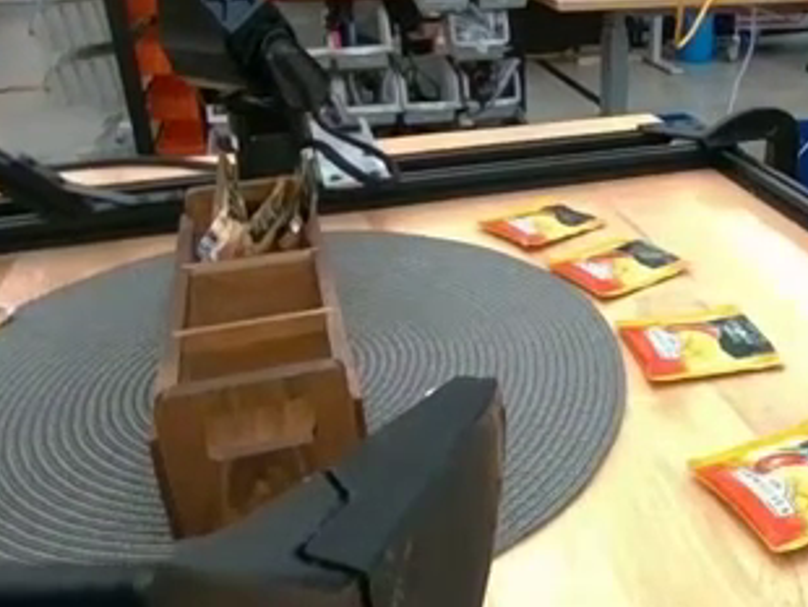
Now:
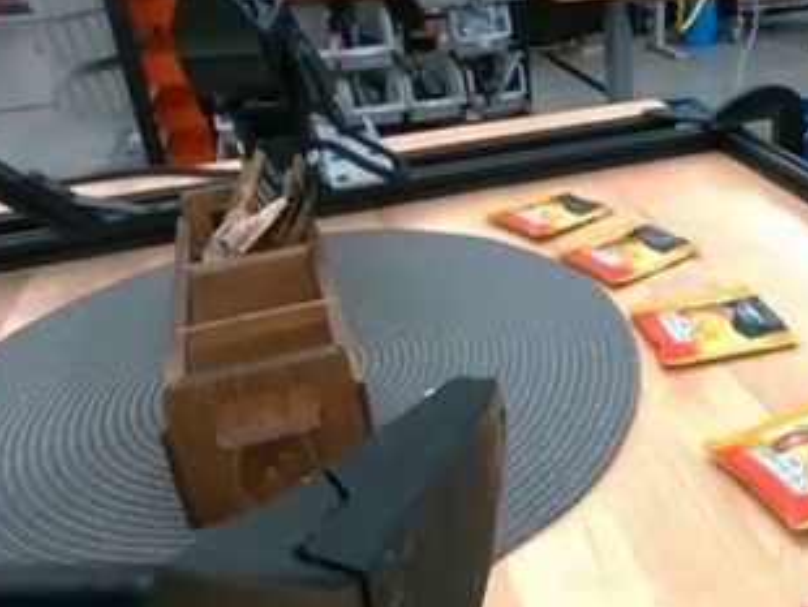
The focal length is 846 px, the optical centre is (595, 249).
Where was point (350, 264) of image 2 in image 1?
[339, 265]
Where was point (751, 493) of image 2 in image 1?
[733, 513]
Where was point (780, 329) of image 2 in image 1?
[767, 350]
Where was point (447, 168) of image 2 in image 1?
[439, 173]
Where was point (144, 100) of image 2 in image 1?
[136, 88]
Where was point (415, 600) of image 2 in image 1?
on the gripper
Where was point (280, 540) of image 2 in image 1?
on the gripper
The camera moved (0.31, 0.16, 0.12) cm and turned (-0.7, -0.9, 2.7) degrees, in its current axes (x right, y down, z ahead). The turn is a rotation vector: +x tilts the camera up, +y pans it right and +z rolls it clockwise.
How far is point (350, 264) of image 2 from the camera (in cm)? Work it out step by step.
In image 1: (339, 265)
Lens distortion: small
With the camera's turn undone = (339, 265) rotated by (0.7, 0.9, -2.7) degrees = (354, 266)
Parallax in x = 354 - 350 = 4 px, too small to triangulate
Estimated depth ~ 56.0 cm
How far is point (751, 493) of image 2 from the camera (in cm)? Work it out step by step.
In image 1: (733, 513)
Lens distortion: small
With the camera's turn undone = (733, 513) rotated by (0.7, 0.9, -2.7) degrees = (758, 495)
Parallax in x = 758 - 751 = 7 px, too small to triangulate
Estimated depth ~ 34.6 cm
